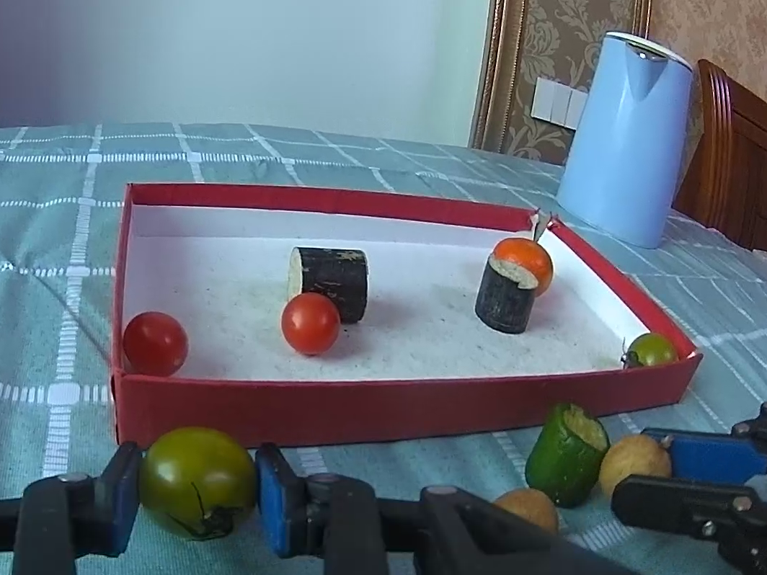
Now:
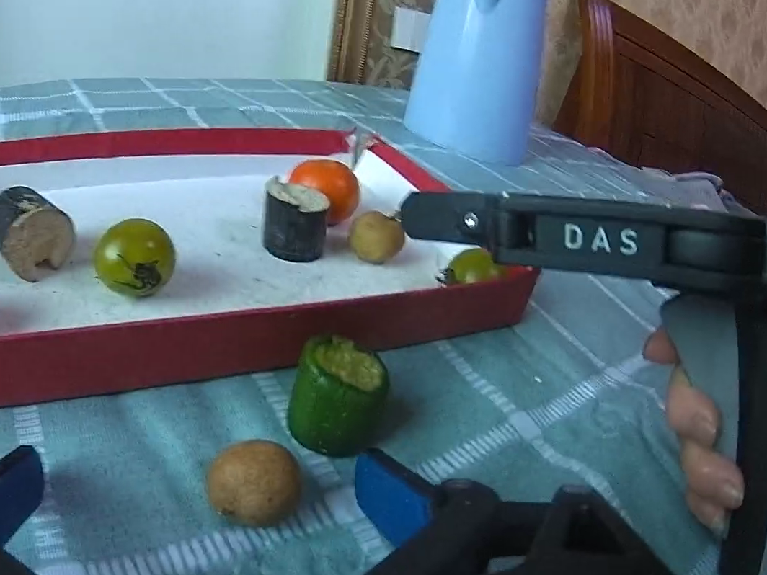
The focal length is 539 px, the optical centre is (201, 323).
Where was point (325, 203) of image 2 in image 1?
[535, 281]
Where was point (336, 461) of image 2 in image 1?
[563, 511]
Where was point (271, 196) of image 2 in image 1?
[494, 271]
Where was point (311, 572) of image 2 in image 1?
out of view
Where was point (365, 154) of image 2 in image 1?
[545, 233]
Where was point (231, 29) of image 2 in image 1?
[380, 87]
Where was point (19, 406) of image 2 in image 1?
[302, 447]
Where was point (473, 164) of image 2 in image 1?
[620, 246]
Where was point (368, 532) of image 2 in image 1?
hidden
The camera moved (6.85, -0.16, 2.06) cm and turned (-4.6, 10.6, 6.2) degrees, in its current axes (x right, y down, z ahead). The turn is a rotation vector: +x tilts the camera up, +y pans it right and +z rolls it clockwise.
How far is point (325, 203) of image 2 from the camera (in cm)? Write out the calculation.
In image 1: (535, 281)
Lens distortion: too large to triangulate
Estimated depth ≈ 26.4 cm
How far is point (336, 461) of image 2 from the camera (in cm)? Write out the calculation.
In image 1: (563, 511)
Lens distortion: too large to triangulate
Estimated depth ≈ 17.1 cm
